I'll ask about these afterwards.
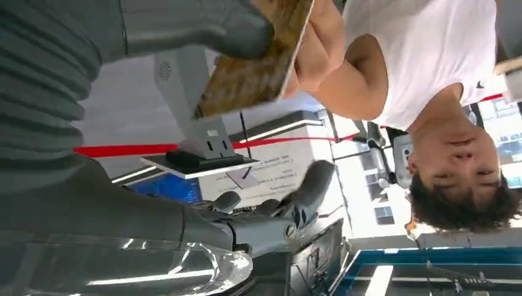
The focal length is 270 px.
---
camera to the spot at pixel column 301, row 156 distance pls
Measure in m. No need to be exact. That's 5.6 metres.
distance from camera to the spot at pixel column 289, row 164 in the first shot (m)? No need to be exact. It's about 5.7 metres away.
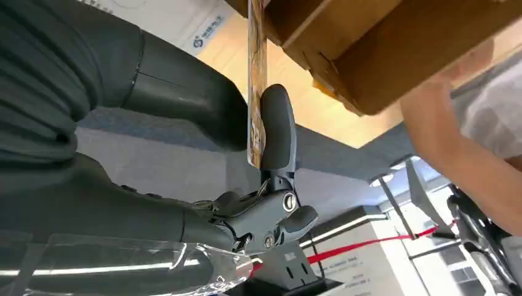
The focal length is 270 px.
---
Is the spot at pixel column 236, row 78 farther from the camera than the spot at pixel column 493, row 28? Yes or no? yes
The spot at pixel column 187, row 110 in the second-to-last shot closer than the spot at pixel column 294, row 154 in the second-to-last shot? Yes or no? yes
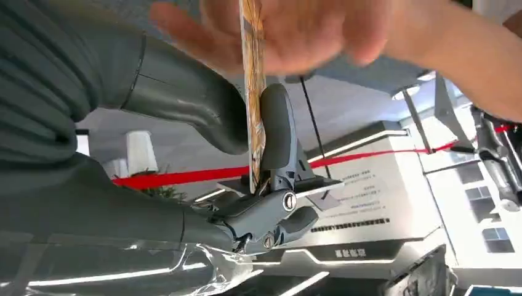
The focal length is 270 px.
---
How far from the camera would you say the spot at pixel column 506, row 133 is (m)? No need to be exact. The depth is 1.5 metres.
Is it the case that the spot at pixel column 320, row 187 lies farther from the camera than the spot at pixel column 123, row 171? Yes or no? no
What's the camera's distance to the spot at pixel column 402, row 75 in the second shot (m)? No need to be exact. Estimated at 0.2 metres.
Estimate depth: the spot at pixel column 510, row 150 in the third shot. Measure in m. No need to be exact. Estimated at 1.4 metres.
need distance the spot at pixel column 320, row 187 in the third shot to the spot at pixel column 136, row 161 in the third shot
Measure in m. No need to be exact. Straight line: 2.1 metres.
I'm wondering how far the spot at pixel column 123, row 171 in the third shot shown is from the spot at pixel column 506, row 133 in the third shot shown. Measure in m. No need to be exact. About 3.4 metres.
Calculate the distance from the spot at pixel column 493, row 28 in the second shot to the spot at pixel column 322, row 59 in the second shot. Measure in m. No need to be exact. approx 0.1 metres
